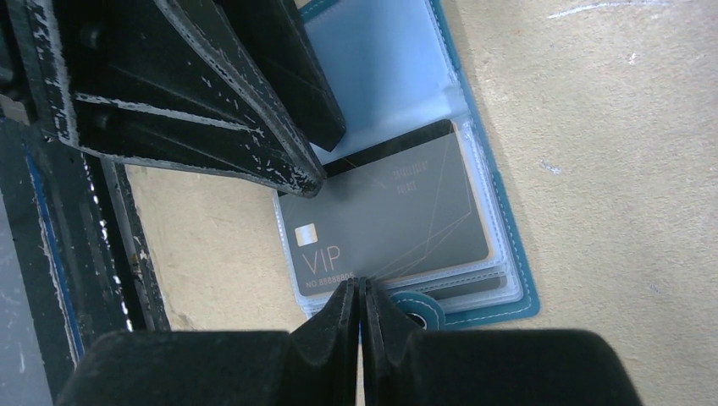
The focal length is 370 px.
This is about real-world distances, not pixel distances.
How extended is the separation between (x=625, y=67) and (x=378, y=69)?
0.296 feet

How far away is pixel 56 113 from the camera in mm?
103

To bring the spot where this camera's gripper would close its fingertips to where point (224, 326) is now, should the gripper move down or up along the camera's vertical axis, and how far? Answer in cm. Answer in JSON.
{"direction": "down", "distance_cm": 3.4}

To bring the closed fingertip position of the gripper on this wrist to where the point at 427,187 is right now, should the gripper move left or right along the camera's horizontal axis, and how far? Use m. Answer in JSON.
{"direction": "right", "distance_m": 0.026}

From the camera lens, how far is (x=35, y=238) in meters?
0.284

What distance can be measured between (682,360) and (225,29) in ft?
0.597

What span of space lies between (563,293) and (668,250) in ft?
0.122

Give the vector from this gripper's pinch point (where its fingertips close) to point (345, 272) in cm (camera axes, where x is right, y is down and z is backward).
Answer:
(-0.6, -0.8, -1.2)

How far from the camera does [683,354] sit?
4.98 inches

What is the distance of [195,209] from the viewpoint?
0.723 feet

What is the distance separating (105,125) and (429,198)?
113 millimetres

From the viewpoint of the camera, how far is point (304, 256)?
0.167m

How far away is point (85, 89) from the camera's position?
0.100m

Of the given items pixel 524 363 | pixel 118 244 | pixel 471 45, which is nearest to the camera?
pixel 524 363

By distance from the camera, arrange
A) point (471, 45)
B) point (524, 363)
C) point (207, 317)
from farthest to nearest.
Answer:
point (207, 317)
point (471, 45)
point (524, 363)

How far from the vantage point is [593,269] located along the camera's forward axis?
0.447ft

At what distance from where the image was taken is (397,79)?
0.150 meters

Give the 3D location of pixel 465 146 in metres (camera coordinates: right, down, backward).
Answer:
(0.037, -0.022, -0.135)

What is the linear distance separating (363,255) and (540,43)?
107 millimetres

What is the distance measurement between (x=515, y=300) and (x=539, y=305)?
1.0 centimetres

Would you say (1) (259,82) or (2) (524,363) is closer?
(2) (524,363)

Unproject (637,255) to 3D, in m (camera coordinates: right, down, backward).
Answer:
(0.098, 0.017, -0.130)

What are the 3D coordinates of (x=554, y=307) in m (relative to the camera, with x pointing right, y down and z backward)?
(0.074, 0.039, -0.142)

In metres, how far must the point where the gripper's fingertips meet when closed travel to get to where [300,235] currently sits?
0.042

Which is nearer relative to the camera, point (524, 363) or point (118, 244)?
point (524, 363)

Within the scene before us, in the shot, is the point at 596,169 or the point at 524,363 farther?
the point at 596,169

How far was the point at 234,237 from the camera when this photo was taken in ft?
0.684
